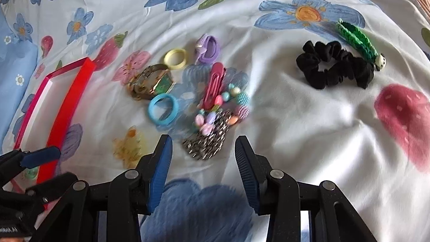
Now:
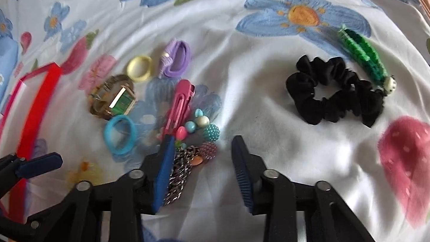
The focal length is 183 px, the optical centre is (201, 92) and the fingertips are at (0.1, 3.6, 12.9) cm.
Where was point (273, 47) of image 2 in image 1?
[284, 37]
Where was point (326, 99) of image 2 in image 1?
[327, 70]
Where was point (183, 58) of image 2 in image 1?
[214, 48]
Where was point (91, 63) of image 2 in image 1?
[123, 59]
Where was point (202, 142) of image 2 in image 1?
[236, 107]
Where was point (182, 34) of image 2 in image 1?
[210, 31]
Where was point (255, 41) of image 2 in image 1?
[270, 33]
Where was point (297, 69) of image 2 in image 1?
[303, 50]
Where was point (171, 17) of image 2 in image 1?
[198, 19]
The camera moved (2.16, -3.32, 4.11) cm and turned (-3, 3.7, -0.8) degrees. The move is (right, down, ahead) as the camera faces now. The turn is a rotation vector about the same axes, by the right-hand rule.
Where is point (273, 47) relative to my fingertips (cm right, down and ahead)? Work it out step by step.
Same point in image 1: (284, 37)
Lens distortion: too large to triangulate
Depth by eye ≈ 16.2 cm
Right of the camera ≈ 6.9 cm
Down from the camera ≈ -4.2 cm
From the fingertips = (right, down, depth) − fingertips = (6.9, -4.2, 16.2) − (0.1, 3.6, 12.9) = (6.8, -7.8, 3.3) cm
Between the fingers? no
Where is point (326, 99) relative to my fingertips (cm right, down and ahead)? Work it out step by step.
Same point in image 1: (327, 70)
Lens distortion: too large to triangulate
Depth by eye ≈ 11.2 cm
Right of the camera ≈ 9.2 cm
Down from the camera ≈ 0.5 cm
From the fingertips = (right, down, depth) − fingertips = (9.2, 0.5, 11.2) − (0.1, 3.6, 12.9) = (9.1, -3.1, -1.7) cm
Between the fingers? no
